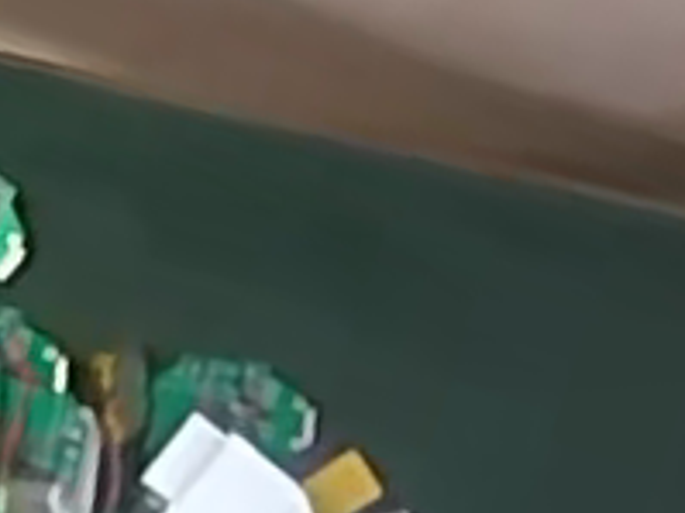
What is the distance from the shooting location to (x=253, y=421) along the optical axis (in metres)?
0.325

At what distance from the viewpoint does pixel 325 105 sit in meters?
0.346

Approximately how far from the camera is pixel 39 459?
30.7cm

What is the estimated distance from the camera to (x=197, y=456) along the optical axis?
12.50 inches

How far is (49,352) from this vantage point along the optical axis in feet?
1.048

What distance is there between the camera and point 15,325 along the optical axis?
12.59 inches

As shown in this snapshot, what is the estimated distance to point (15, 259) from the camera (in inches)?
13.00

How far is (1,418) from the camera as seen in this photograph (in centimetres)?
30.9

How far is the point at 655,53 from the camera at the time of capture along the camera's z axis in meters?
0.293

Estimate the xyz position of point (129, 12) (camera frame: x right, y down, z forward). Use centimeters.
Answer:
(-3.3, -3.8, 32.1)
